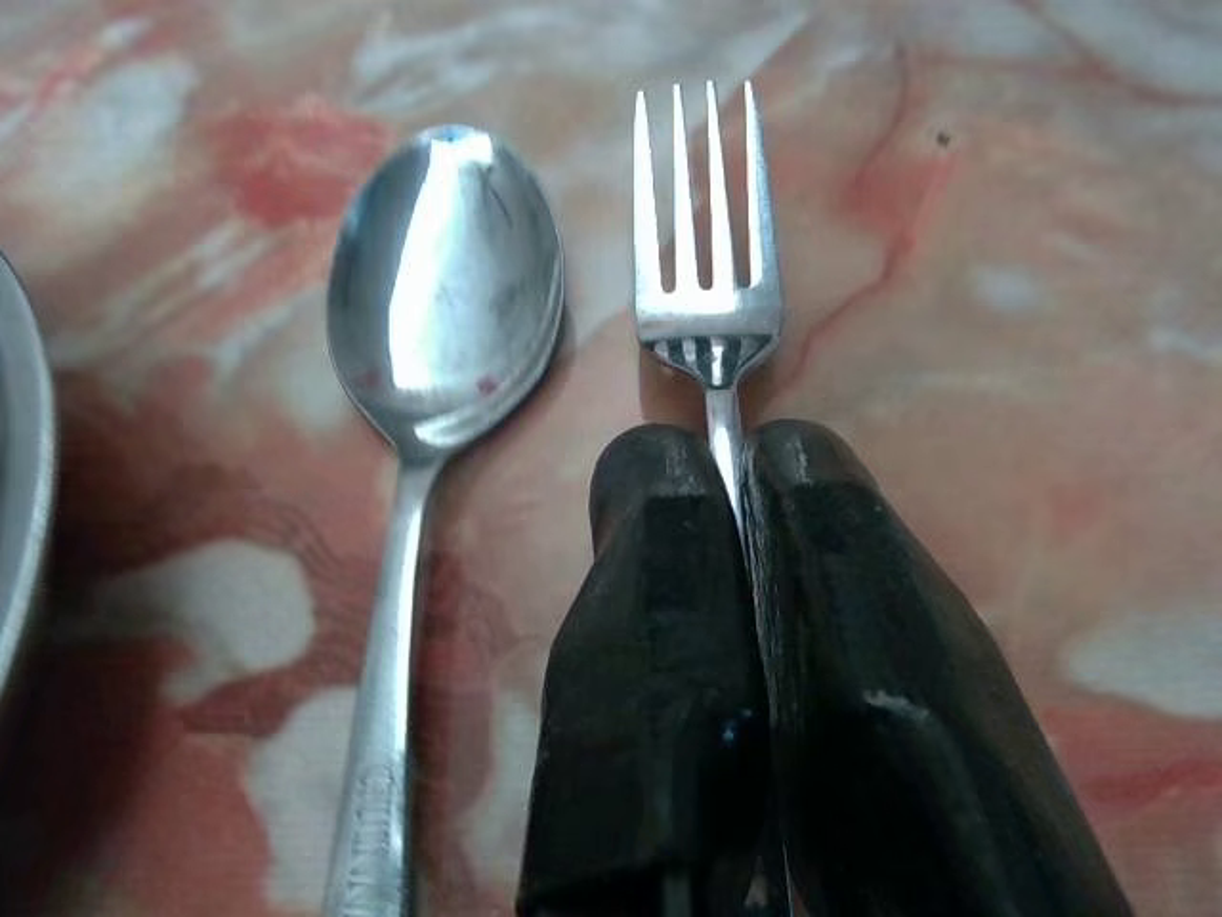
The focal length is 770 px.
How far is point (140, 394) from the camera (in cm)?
14.2
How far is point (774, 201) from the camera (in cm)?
15.2
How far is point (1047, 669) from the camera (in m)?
0.104
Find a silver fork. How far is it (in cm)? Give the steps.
Pixel: (715, 333)
Edges: (634, 304), (781, 304)
Span in pixels = 781 - 634 = 147 px
Physical span ≈ 2.6 cm
Distance from the camera = focal length × physical span / span in pixels = 770 × 2.6 / 147 = 13.6 cm
